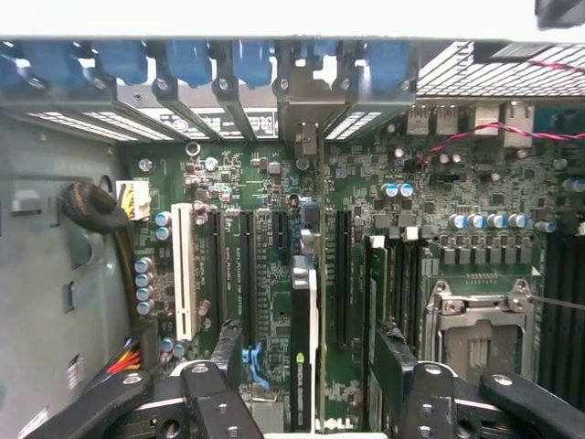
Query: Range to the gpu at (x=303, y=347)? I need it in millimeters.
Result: 171mm, roughly.
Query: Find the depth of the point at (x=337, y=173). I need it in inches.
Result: Roughly 9.1in.
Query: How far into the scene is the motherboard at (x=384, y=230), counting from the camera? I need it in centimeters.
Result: The motherboard at (x=384, y=230) sits about 23.7cm away.
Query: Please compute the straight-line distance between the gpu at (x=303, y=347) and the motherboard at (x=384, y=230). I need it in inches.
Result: Approximately 4.0in.
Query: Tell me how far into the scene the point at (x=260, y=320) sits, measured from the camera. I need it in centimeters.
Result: Depth: 24.0cm.
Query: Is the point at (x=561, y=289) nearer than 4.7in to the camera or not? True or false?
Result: false
